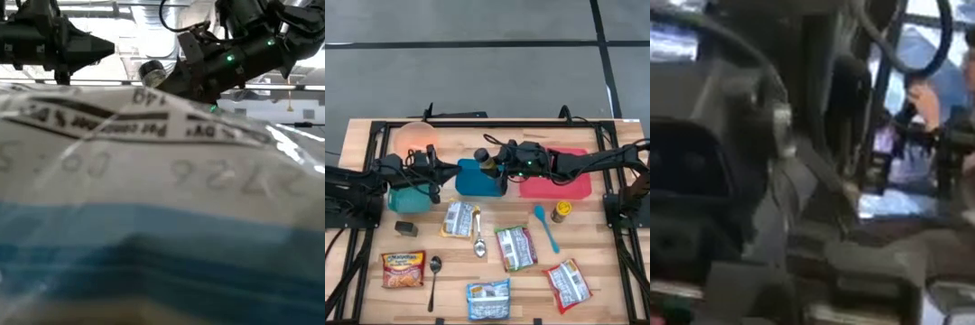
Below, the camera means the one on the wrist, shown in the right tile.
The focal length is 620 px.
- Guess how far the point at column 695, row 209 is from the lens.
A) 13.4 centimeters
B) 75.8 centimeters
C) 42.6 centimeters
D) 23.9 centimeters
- D
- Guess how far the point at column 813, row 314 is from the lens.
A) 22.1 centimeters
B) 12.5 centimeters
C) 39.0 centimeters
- A
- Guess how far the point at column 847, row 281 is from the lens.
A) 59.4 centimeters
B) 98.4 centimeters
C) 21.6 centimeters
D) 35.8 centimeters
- C
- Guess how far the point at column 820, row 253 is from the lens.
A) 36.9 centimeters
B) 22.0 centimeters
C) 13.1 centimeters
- B
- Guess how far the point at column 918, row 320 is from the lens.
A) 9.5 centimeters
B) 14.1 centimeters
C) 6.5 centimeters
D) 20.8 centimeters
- D
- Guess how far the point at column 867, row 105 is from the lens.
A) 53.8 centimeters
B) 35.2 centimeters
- B
